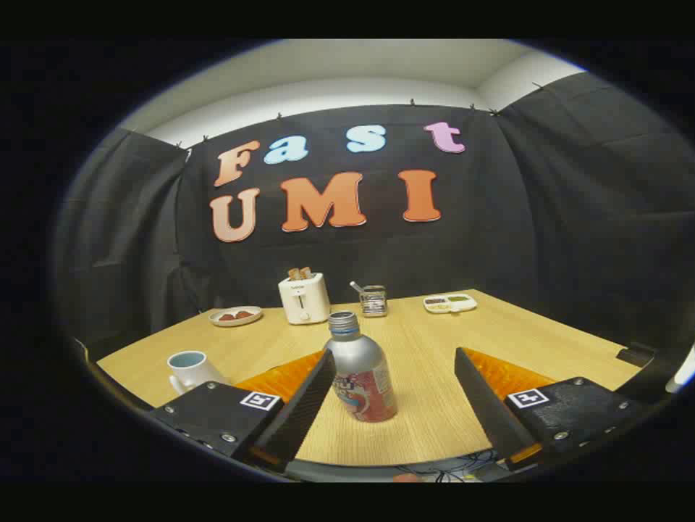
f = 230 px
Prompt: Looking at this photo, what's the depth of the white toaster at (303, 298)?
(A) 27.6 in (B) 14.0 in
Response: (A)

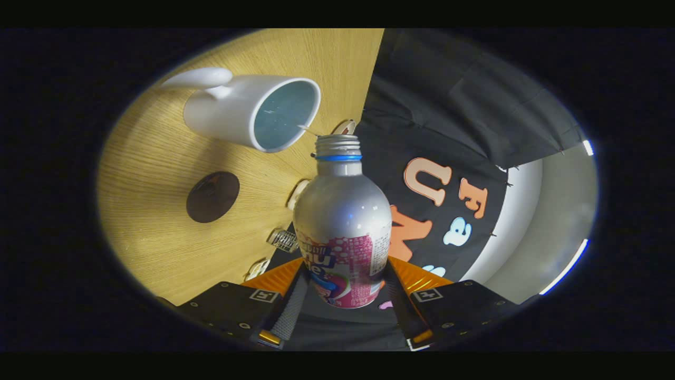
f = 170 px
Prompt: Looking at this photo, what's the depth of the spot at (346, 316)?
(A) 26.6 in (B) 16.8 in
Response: (A)

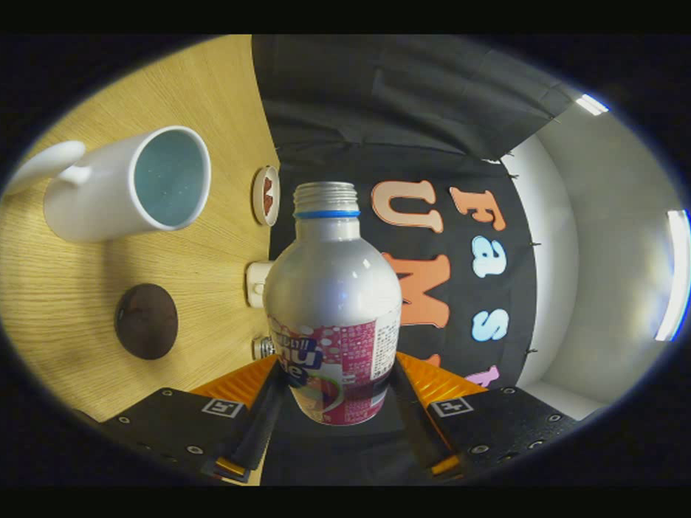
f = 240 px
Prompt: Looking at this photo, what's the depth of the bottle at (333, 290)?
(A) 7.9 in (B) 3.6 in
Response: (B)

